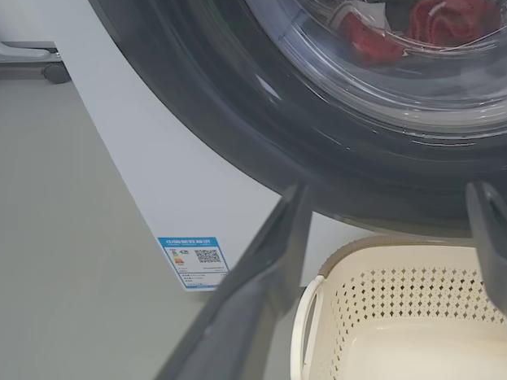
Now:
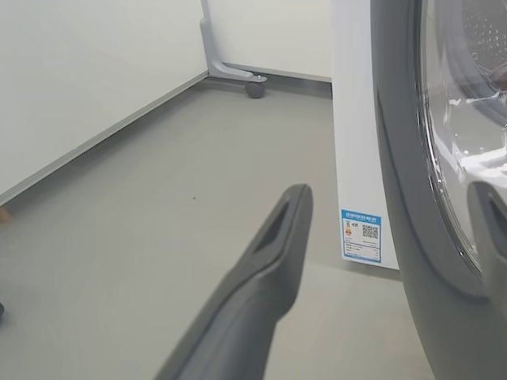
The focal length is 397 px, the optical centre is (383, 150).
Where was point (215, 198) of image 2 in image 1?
[1, 240]
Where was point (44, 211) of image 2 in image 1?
out of view
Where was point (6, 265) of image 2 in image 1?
out of view
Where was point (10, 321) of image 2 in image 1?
out of view
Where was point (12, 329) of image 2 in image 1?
out of view
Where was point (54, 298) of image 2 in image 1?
out of view
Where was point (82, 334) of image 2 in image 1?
out of view
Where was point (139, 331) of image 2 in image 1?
out of view
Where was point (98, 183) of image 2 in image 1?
out of view
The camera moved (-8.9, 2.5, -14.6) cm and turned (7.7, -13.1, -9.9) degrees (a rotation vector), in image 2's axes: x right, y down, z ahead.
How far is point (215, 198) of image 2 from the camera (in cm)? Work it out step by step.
Same point in image 1: (1, 240)
Lens distortion: too large to triangulate
Estimated depth ~ 74.8 cm
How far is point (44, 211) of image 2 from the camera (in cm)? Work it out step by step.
Same point in image 1: out of view, so can't triangulate
Estimated depth ~ 64.4 cm
